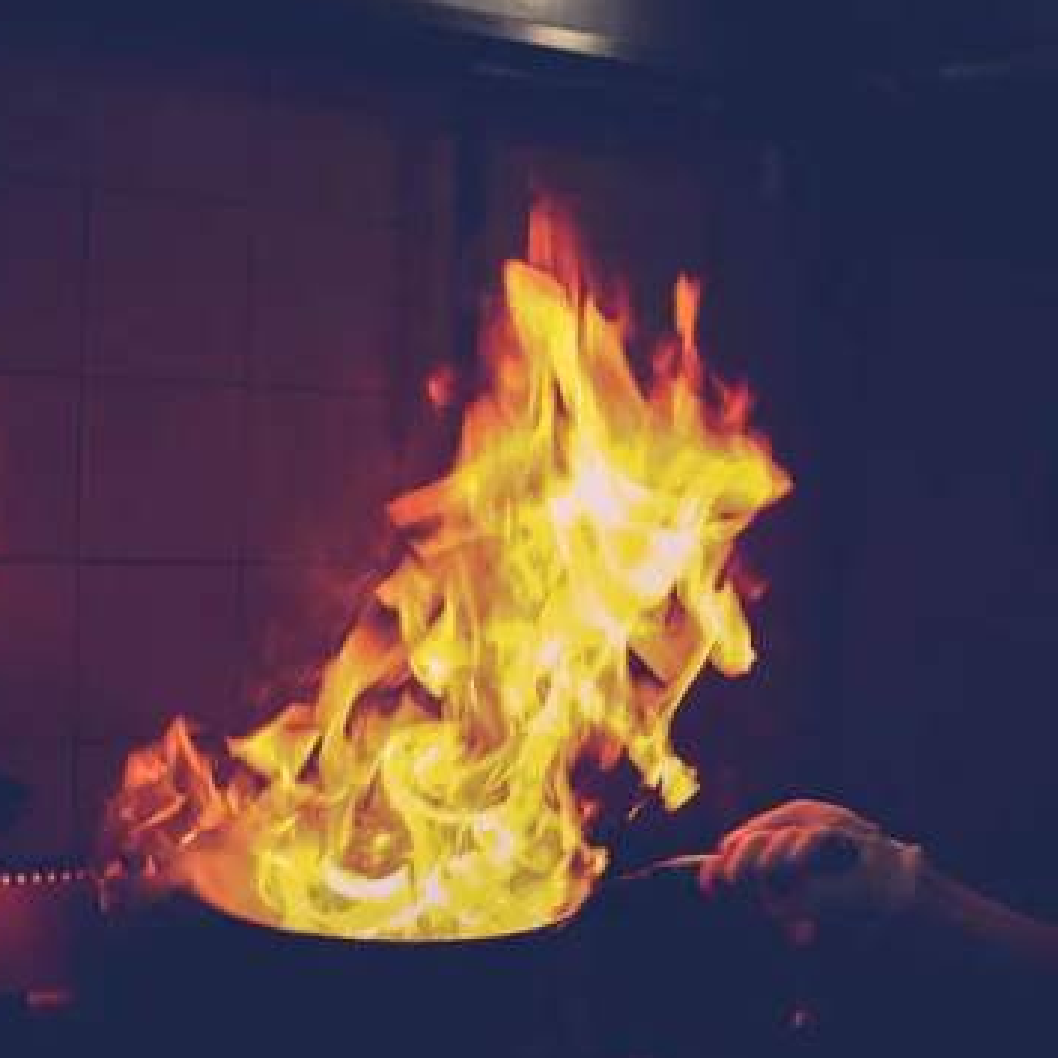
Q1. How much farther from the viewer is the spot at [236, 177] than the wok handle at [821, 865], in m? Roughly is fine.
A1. ~0.5 meters.

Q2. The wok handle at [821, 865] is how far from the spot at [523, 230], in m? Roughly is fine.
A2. ~0.8 meters.

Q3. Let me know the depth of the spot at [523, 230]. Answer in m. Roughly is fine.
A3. ~2.4 meters.

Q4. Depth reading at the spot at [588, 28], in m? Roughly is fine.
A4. ~2.0 meters.

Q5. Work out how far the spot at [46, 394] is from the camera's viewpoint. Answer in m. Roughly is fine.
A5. ~2.2 meters.

